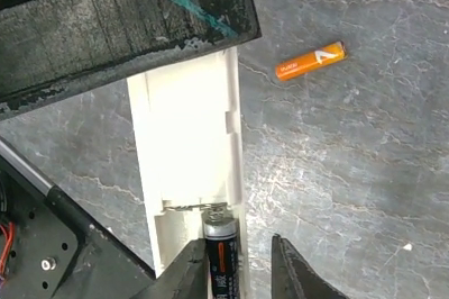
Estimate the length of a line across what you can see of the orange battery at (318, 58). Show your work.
Actual size ≈ 4.2 cm
Edge pixels: (276, 74), (343, 49)
Size in pixels = √((343 − 276)² + (74 − 49)²) = 72 px
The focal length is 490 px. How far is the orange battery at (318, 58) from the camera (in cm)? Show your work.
Depth = focal length × actual size / size in pixels = 490 × 4.2 / 72 = 28.6 cm
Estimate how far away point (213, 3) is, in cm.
11.2
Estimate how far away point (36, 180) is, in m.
0.392
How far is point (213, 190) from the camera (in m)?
0.138
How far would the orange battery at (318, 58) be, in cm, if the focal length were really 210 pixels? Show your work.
Depth = focal length × actual size / size in pixels = 210 × 4.2 / 72 = 12.2 cm
